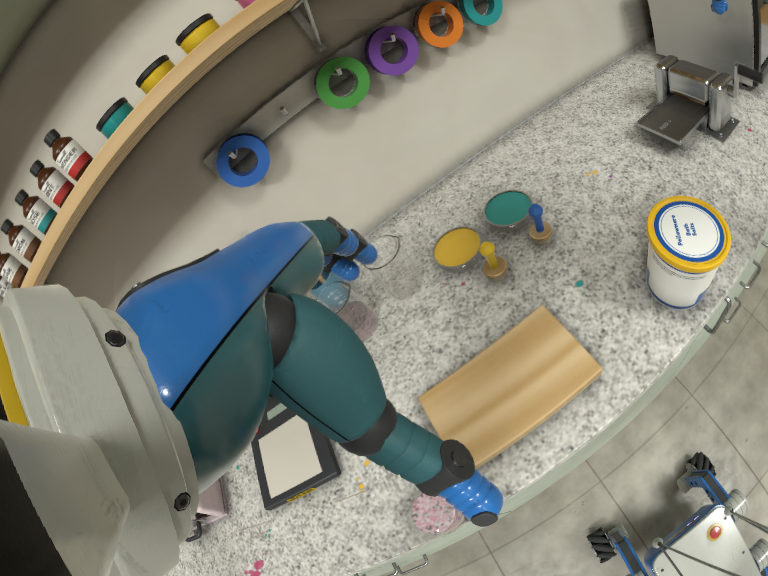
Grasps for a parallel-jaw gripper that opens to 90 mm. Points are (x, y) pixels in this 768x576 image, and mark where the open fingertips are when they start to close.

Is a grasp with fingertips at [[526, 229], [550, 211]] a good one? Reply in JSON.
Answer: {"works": true}

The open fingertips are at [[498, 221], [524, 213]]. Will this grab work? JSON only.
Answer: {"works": false, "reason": "misses"}

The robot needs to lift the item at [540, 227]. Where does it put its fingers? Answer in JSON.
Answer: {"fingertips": [[525, 224], [551, 217]]}

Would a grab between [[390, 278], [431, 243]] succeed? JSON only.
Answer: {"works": false, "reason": "finger_hits_object"}

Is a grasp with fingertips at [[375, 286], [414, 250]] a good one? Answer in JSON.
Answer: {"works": true}

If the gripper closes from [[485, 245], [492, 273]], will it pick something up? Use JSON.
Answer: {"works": true}

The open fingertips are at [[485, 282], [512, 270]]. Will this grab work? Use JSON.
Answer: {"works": false, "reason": "misses"}

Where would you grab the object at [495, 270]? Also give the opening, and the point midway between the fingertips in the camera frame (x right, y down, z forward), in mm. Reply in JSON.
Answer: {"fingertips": [[478, 263], [503, 252]], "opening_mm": 43, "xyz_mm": [163, -46, 504]}

